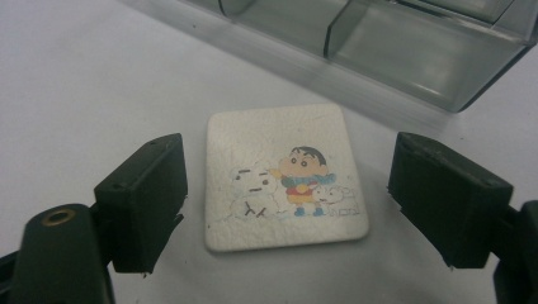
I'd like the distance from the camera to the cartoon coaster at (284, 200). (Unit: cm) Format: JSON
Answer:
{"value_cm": 9.9}
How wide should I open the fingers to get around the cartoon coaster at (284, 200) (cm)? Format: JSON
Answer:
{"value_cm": 5.6}
